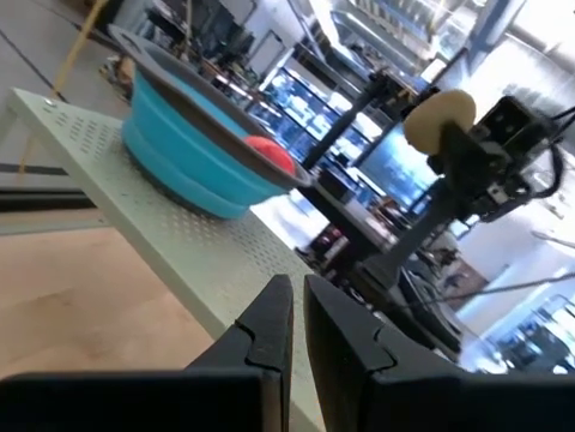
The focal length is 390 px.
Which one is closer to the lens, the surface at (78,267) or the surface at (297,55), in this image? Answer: surface at (78,267)
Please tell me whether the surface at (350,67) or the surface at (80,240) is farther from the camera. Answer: surface at (350,67)
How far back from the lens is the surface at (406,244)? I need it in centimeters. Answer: 73
